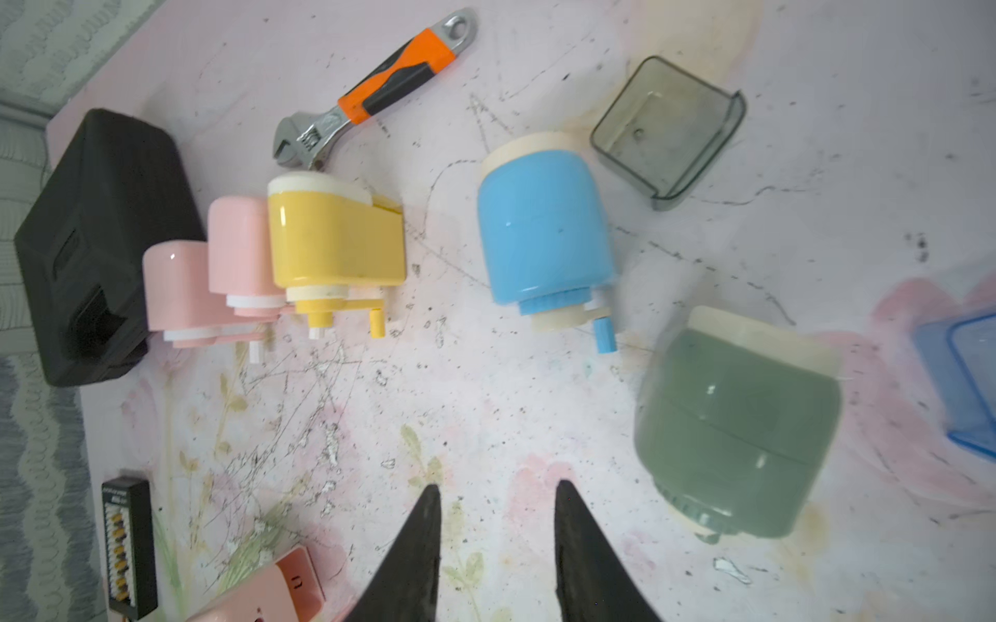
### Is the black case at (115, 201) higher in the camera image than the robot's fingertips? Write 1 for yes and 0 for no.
1

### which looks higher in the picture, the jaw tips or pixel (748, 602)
the jaw tips

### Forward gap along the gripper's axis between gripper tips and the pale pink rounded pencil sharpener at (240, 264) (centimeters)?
15.2

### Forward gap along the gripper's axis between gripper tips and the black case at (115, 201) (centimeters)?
25.5

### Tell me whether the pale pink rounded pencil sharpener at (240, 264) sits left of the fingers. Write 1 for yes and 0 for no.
1

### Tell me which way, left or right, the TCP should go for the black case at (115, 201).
left

